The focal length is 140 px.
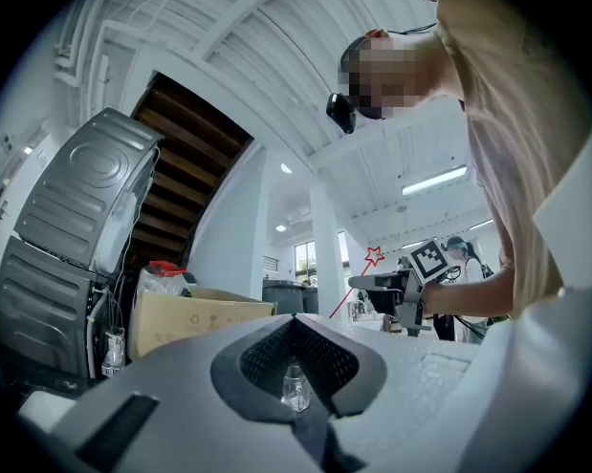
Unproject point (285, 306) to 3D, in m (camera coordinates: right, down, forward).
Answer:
(-0.090, 0.600, 1.163)

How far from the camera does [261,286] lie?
0.899m

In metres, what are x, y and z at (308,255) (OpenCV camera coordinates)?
(0.462, 0.712, 5.321)

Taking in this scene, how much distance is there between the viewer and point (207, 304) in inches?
15.94

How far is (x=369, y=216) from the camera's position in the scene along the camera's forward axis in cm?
302.0

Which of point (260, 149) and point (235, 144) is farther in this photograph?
point (260, 149)

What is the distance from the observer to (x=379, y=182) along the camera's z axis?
7.363 ft

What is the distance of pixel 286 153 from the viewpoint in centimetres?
153.2

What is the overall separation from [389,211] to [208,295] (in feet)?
11.032

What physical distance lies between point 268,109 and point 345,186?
168.3cm

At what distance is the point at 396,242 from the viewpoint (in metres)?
4.117

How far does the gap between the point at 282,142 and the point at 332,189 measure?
108.4cm

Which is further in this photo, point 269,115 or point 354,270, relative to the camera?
point 354,270

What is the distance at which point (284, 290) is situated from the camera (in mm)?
1205

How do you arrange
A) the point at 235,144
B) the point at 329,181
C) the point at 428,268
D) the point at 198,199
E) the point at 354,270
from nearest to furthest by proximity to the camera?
the point at 428,268
the point at 235,144
the point at 198,199
the point at 329,181
the point at 354,270

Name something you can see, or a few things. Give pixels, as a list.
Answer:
- washing machine (76, 225)
- cup (296, 388)
- star (374, 254)

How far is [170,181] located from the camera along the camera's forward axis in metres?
1.316

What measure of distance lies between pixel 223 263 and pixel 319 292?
999 millimetres
